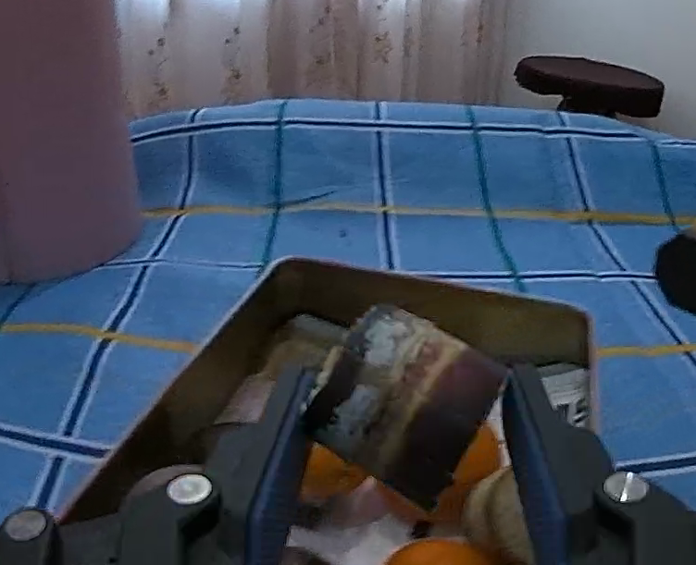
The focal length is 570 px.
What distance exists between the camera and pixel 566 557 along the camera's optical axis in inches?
2.69

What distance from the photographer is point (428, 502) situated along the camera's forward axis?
0.103 meters

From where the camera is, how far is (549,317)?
9.38 inches

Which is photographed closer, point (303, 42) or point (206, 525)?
point (206, 525)

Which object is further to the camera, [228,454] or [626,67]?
[626,67]

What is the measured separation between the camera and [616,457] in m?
0.215

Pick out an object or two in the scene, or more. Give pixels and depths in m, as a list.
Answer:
- open tin tray (425,295): 0.256 m
- pink jug (22,105): 0.283 m
- blue plaid cloth (471,198): 0.411 m

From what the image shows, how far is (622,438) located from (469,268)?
0.510 ft

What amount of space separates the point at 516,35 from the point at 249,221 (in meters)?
2.408

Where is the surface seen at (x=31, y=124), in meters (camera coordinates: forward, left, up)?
(0.291, 0.192, 0.089)

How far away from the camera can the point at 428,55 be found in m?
1.990

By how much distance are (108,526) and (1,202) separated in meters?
0.298

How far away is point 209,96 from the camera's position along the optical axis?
1193 millimetres

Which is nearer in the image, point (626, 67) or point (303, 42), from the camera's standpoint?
point (303, 42)

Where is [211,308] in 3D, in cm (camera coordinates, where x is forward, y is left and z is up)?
(30.9, 7.6, -1.5)

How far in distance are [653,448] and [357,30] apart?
5.002 ft

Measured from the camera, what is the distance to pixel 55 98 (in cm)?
29.5

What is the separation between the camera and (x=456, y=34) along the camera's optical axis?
6.555 feet
